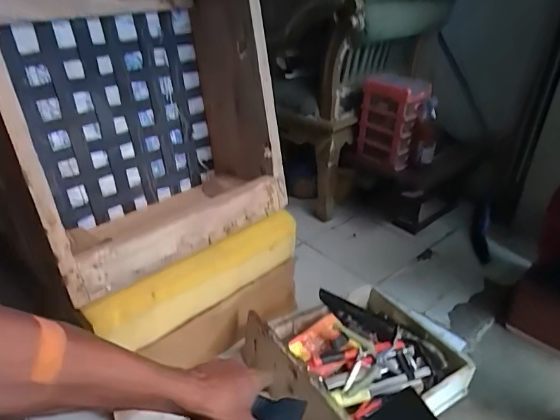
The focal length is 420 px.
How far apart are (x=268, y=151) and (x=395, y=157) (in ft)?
1.95

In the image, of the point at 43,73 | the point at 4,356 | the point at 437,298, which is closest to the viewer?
the point at 4,356

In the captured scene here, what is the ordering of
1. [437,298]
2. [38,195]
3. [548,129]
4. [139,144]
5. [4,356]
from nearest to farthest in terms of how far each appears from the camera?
1. [4,356]
2. [38,195]
3. [139,144]
4. [437,298]
5. [548,129]

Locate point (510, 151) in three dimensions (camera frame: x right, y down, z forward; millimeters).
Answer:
(819, -208, 1503)

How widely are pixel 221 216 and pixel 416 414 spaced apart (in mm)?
504

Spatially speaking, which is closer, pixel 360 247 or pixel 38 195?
pixel 38 195

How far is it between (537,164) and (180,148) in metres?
1.12

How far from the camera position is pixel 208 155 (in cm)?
104.6

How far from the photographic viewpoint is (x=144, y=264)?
762 mm

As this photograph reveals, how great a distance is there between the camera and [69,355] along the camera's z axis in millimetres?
331

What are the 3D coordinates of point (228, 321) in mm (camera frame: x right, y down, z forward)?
(-118, 256, 975)

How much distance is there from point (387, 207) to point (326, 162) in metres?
0.27

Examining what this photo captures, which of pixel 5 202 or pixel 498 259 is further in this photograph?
pixel 498 259

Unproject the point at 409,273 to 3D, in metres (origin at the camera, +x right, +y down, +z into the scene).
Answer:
(0.398, 0.195, 1.296)

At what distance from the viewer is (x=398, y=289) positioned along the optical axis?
1.22m

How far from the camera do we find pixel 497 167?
1.54m

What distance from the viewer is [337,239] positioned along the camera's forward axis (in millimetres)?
1500

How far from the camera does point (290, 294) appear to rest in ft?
3.71

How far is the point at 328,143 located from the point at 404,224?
391 millimetres

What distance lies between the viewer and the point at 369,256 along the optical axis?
4.905 feet

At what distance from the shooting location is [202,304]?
0.88m

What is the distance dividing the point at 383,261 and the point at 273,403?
1046 mm

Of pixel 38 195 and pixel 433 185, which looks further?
pixel 433 185
